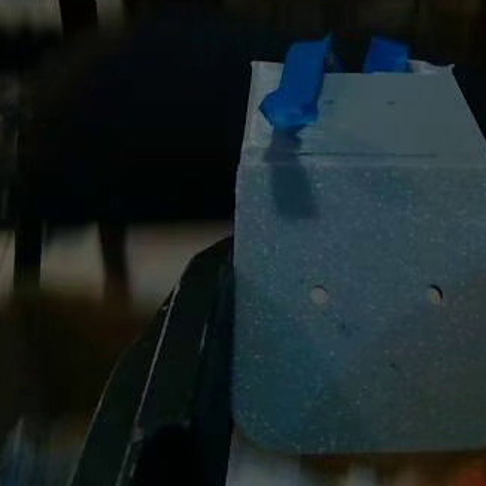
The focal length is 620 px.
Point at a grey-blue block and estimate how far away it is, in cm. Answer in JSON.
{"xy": [377, 319], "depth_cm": 9.2}
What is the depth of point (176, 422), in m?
0.07
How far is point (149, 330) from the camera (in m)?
0.08
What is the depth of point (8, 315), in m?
0.46
